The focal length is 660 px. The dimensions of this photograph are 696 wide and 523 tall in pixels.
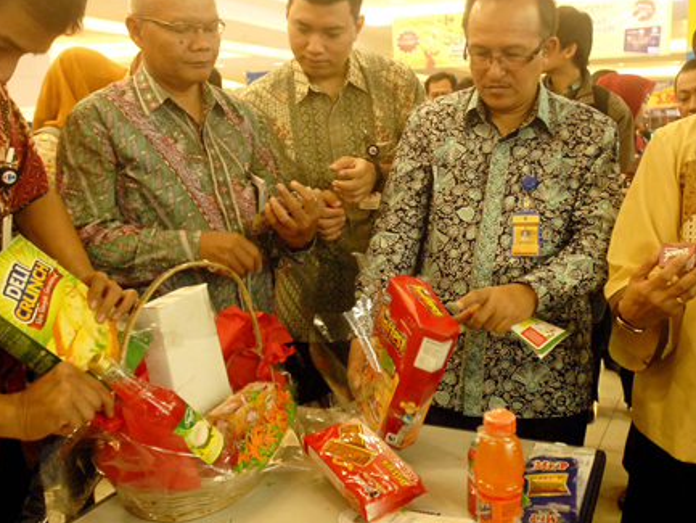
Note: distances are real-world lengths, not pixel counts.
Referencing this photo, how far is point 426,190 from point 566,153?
39 centimetres

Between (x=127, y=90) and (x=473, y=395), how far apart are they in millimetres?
1250

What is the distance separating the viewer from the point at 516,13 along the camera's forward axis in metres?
1.67

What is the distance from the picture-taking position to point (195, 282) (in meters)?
1.79

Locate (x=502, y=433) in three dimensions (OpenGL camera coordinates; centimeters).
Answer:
(26, -29, -108)

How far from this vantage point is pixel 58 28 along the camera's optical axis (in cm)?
115

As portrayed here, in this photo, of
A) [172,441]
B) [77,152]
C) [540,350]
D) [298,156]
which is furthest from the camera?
[298,156]

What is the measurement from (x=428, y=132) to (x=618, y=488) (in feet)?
7.55

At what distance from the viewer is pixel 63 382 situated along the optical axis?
1068 millimetres

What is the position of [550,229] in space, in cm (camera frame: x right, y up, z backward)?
(53, 8, -171)

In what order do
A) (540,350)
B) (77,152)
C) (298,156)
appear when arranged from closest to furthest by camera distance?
(540,350) → (77,152) → (298,156)

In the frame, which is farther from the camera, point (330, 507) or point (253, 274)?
point (253, 274)

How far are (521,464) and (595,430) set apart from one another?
10.2ft

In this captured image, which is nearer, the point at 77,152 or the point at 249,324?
the point at 249,324

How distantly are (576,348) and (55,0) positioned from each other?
57.3 inches

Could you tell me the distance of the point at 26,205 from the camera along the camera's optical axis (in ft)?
4.74

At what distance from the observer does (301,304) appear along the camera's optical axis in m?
2.26

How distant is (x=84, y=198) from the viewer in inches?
66.9

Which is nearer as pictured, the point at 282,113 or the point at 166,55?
the point at 166,55

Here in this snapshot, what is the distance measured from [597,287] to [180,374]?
41.3 inches

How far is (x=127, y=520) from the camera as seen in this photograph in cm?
123

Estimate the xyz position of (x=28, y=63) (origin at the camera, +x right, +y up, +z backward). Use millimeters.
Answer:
(-6474, 4011, -13546)

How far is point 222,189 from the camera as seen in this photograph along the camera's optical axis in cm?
185
